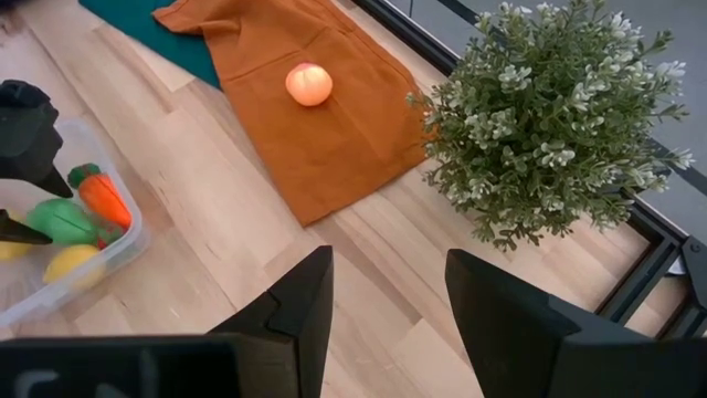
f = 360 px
Distance from the claw tips to the carrot is estimated at 389 millimetres.
In the gripper's forward direction, the gap from the tips to the bushy potted plant measures 159 millimetres.
In the gripper's frame, the bushy potted plant sits relative to its pointing line, up or down, at 29 millimetres up.
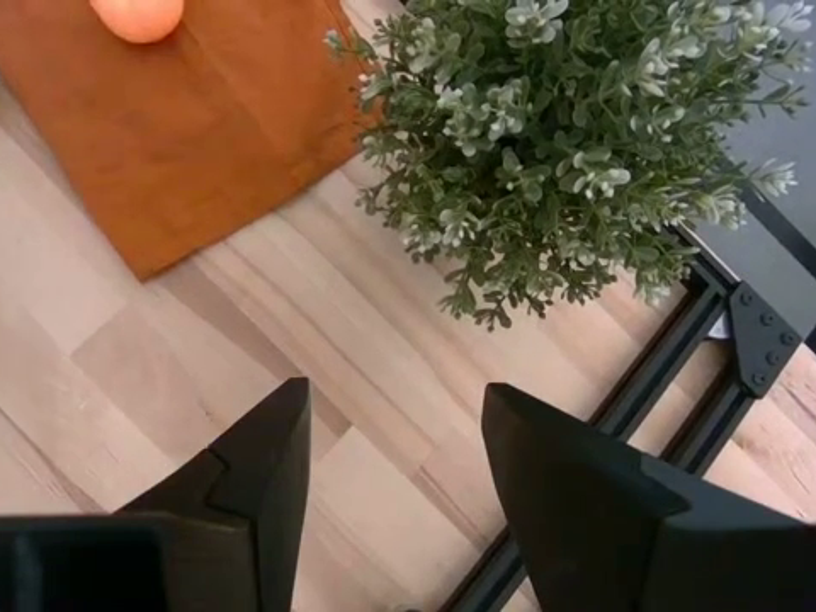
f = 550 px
Distance from the claw tips to the potted plant at <555, 107> is estimated at 168 millimetres.
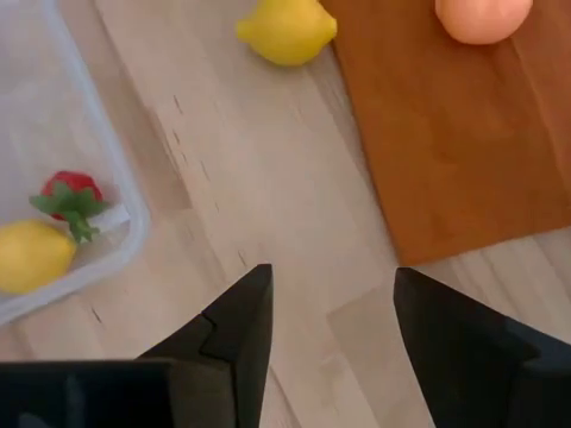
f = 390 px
Distance from the claw tips to the yellow lemon at <288, 29> is estimated at 182 millimetres.
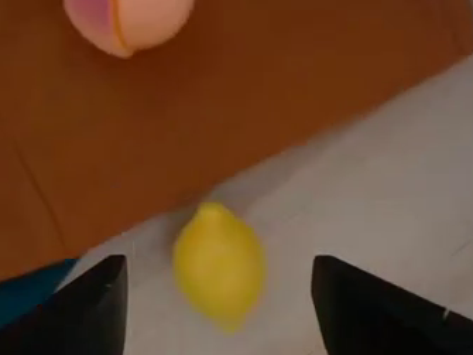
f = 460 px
Distance from the claw tips to the yellow lemon is estimated at 85 millimetres.
